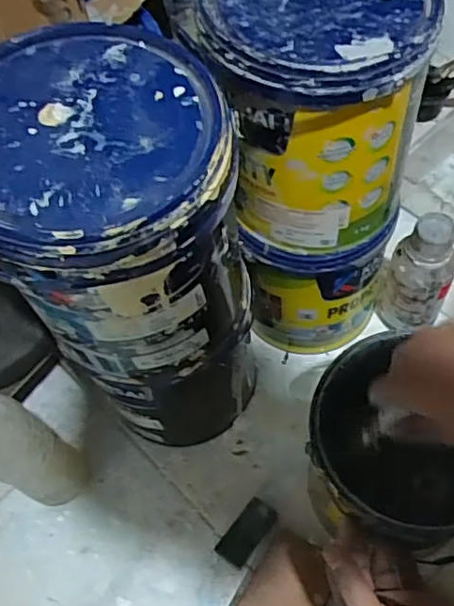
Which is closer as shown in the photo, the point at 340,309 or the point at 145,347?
the point at 145,347

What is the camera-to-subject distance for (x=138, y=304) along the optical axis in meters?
0.41

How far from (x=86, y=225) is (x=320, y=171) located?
209 millimetres

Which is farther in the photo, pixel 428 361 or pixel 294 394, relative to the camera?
pixel 294 394

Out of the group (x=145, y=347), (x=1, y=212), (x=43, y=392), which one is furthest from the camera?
(x=43, y=392)

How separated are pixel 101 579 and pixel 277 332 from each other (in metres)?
0.34

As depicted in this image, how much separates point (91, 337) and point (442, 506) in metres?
0.39

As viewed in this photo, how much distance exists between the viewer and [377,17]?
427 millimetres

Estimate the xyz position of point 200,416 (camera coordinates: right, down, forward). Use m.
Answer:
(-0.030, 0.134, 0.683)

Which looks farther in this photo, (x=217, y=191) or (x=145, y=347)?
(x=145, y=347)

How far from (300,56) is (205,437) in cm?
43.2

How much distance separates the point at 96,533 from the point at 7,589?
10.3 cm

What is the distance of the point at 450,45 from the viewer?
103.0 cm

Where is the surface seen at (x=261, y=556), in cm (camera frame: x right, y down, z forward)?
(3.6, 26.6, 58.9)

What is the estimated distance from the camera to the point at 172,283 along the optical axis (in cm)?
41.1

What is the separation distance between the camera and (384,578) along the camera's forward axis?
0.48m

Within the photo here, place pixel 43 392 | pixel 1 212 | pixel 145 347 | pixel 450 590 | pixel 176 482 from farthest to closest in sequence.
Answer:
pixel 43 392
pixel 176 482
pixel 450 590
pixel 145 347
pixel 1 212

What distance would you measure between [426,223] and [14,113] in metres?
0.41

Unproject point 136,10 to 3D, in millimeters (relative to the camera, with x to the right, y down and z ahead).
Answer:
(-103, -346, 757)

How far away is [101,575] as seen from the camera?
0.62 m

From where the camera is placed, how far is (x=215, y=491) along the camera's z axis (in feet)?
2.13

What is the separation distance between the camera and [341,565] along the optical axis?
1.347 ft

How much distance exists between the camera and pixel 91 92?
400 millimetres
